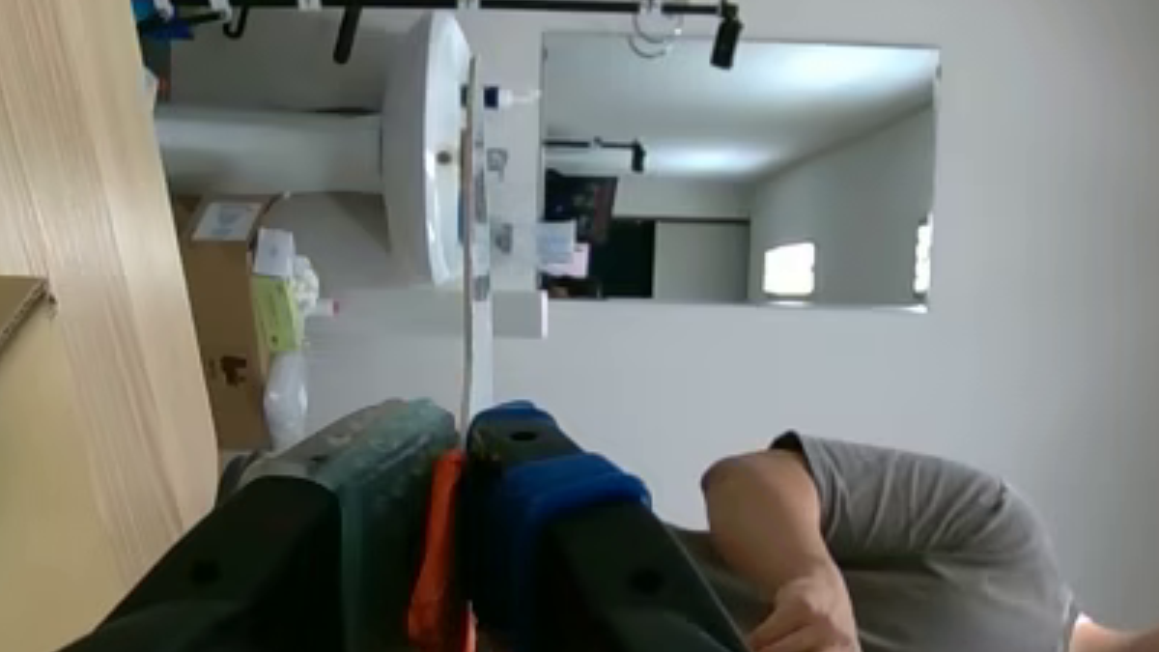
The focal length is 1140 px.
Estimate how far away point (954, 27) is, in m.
2.444
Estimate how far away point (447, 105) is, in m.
2.197
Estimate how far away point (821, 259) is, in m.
2.662
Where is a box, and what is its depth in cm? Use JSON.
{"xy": [215, 227], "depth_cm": 204.9}
